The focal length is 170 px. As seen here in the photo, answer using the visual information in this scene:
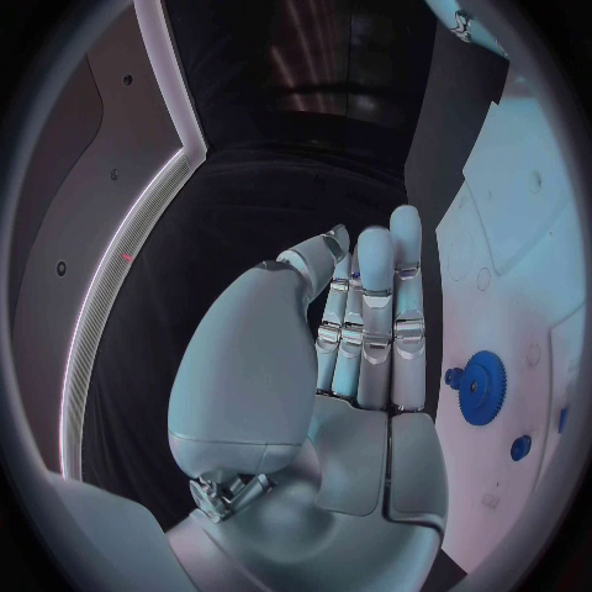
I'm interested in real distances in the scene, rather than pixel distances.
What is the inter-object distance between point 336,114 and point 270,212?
2.052 ft

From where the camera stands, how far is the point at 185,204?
1033 millimetres

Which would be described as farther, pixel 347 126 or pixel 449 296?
pixel 347 126

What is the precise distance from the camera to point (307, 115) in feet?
2.661

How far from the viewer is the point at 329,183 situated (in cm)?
84.1

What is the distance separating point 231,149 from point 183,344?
134.5 centimetres

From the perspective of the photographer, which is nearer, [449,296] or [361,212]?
[449,296]

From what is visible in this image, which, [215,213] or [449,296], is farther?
[215,213]

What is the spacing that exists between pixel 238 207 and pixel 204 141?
100.0 cm

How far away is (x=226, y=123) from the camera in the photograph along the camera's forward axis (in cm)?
101.5

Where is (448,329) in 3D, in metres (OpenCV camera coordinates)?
(0.232, 0.040, 0.200)

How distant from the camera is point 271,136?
3.322 ft

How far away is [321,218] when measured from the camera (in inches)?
29.72

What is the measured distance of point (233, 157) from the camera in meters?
1.140

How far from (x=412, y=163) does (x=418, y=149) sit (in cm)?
8.2

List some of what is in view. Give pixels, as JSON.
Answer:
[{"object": "gear", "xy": [481, 389]}]

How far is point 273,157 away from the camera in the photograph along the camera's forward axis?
3.347 ft

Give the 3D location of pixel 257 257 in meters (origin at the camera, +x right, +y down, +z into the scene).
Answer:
(-0.185, -0.145, 0.731)
